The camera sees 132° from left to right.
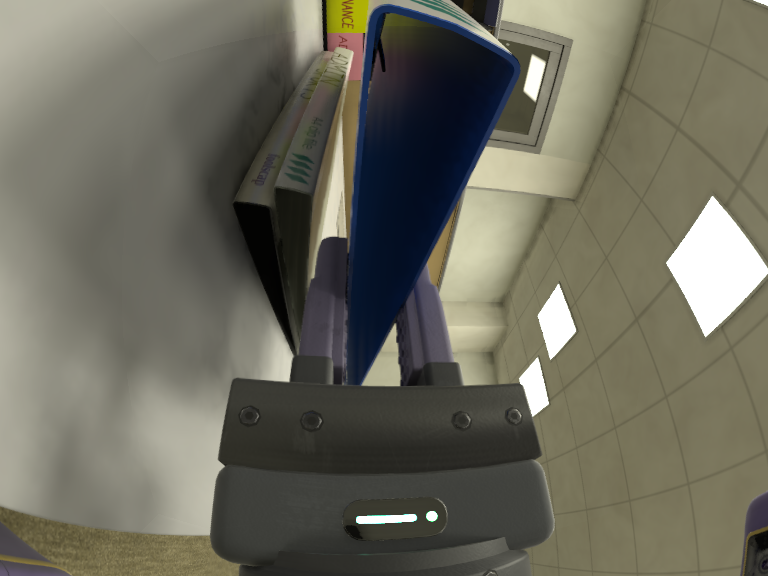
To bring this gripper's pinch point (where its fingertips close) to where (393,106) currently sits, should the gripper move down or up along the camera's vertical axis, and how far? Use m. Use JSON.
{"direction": "up", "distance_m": 0.080}

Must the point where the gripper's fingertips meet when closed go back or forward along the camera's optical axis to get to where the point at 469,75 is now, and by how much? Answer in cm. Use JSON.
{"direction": "back", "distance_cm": 7.0}

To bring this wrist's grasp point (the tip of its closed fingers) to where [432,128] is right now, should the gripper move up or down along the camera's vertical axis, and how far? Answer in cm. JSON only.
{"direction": "up", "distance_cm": 3.1}

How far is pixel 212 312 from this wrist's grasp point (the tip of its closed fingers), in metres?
0.10

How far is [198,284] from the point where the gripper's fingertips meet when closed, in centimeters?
8.8

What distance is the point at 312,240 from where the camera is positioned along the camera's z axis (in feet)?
0.84

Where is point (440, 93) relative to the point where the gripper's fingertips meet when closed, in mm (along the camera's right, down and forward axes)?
(20, -39, -51)

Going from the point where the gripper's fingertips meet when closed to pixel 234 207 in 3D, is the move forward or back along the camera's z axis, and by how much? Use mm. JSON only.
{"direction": "forward", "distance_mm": 53}

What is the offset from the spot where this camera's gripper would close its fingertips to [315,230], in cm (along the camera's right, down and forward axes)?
(-5.3, -3.6, 14.9)

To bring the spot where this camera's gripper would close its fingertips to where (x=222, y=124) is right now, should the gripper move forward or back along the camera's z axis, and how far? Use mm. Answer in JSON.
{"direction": "forward", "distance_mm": 24}

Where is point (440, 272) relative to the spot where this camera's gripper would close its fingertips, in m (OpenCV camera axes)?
(0.209, -0.043, 1.061)

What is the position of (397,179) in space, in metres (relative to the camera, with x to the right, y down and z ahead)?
(0.005, -0.043, 0.127)

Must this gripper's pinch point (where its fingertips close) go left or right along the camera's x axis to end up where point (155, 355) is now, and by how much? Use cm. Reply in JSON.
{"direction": "left", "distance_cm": 8.5}

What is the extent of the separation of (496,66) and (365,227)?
0.576ft

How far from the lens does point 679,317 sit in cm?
147.5

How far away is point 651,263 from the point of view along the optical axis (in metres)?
1.75

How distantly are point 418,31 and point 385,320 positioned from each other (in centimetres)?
12.0

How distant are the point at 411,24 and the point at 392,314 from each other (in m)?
0.14

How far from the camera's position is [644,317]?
181.0 cm

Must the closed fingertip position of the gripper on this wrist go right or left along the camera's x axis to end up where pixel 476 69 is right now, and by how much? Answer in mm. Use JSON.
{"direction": "right", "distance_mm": 24}
